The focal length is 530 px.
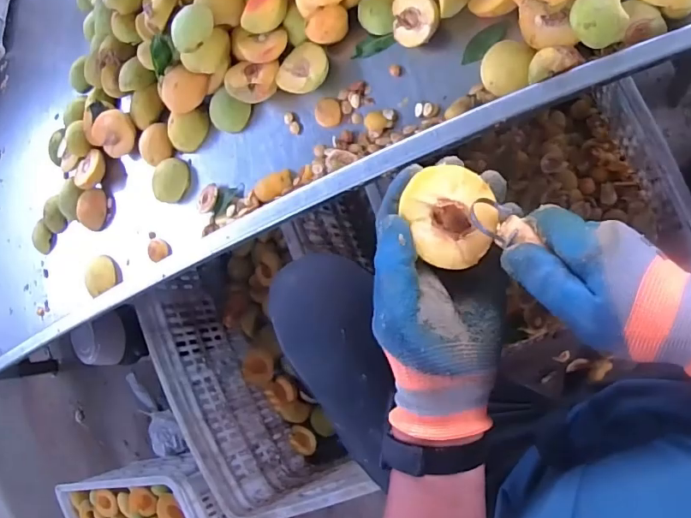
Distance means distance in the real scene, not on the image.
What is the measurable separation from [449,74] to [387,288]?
0.279 metres

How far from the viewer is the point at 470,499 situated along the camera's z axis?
14.02 inches

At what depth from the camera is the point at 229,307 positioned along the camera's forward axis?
106.3 cm

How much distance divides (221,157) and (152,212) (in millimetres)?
146

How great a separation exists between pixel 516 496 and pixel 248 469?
0.603 meters

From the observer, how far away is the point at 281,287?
493 mm

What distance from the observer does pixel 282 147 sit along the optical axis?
59.0cm

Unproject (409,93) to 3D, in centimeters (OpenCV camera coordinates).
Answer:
(6.2, -17.0, 52.6)

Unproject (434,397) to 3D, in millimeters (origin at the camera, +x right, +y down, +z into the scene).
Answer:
(54, 92, 337)

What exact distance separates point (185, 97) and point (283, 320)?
31.4 cm

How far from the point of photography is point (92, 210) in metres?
0.732

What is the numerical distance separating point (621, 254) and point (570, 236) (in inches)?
1.40

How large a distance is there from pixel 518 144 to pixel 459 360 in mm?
580

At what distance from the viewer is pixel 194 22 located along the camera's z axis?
553 mm

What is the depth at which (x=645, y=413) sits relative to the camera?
37.7cm

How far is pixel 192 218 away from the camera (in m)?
0.656

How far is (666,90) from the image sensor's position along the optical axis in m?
0.786

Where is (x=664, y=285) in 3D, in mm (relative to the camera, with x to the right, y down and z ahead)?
(193, 20, 280)
